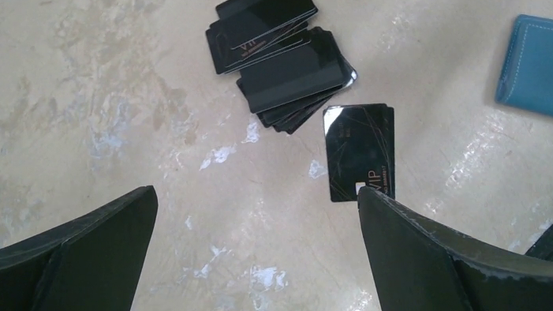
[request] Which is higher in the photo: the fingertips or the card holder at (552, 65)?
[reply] The card holder at (552, 65)
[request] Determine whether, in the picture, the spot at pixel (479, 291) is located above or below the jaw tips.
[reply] Below
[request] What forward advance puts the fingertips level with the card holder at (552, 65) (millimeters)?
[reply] 143 mm
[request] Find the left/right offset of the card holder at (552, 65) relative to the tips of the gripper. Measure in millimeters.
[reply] Right 235 mm
